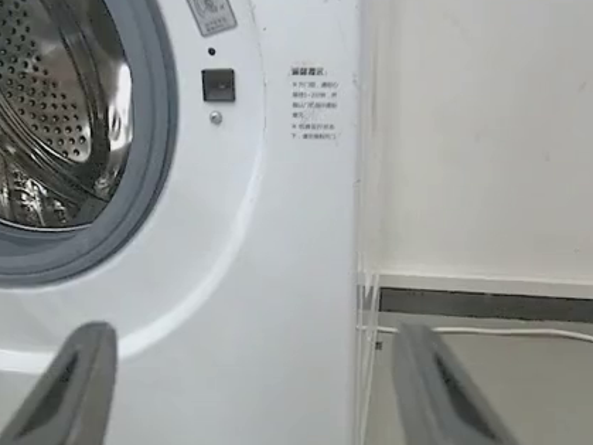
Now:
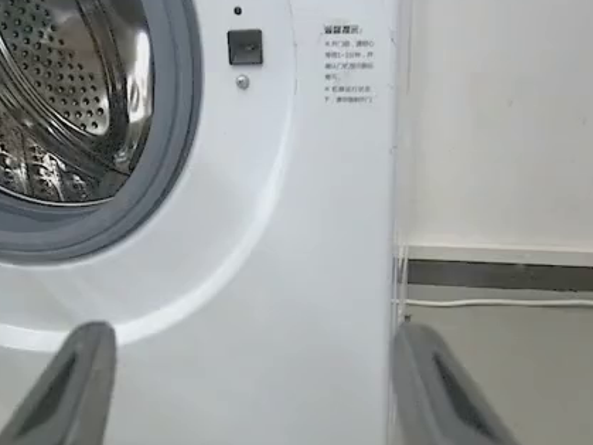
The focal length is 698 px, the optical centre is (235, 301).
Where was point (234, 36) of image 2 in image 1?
[208, 74]
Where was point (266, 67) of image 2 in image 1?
[238, 104]
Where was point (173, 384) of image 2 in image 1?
[147, 405]
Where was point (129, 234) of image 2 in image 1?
[107, 258]
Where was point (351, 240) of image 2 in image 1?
[318, 267]
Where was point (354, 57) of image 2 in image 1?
[319, 97]
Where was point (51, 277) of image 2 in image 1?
[32, 299]
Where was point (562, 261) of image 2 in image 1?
[528, 291]
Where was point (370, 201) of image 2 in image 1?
[335, 232]
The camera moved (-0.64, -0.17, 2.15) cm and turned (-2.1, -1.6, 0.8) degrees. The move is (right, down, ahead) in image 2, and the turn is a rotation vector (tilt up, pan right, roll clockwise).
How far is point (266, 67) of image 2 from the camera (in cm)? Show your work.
Same point in image 1: (238, 104)
Lens distortion: small
Without the rotation = (238, 104) rotated by (2.1, 1.6, -0.8) degrees = (255, 76)
Shift in x = 255 − 266 = -11 px
Pixels from centre = 255 − 235 = 20 px
Depth = (focal length × move right − pixels from centre × move ahead) ÷ shift = (698 × (-0.64) − 20 × 2.15) ÷ (-11) = (-446.72 − 43) ÷ (-11) = -489.72 ÷ (-11) = 44.5 cm
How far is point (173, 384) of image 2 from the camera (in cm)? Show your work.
Same point in image 1: (147, 405)
Lens distortion: small
Without the rotation = (147, 405) rotated by (2.1, 1.6, -0.8) degrees = (168, 380)
Shift in x = 168 − 173 = -5 px, too small to triangulate
Depth ≈ 58.9 cm
